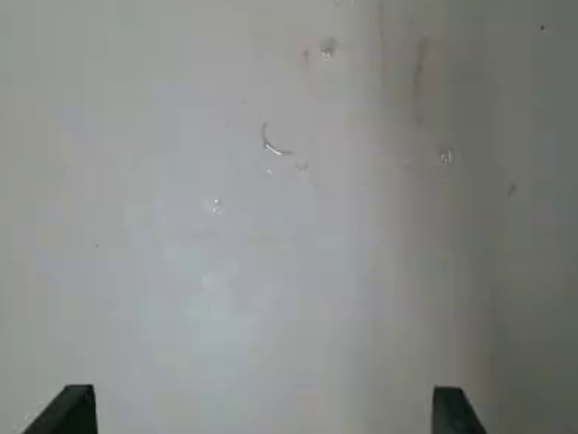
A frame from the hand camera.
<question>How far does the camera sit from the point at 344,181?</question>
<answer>About 0.547 meters</answer>
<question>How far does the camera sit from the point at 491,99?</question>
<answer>About 0.520 meters</answer>
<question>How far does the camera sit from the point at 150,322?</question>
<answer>About 0.591 meters</answer>
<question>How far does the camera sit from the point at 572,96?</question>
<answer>About 0.514 meters</answer>
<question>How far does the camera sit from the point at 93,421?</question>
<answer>About 0.142 meters</answer>
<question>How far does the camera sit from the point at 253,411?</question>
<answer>About 0.602 meters</answer>
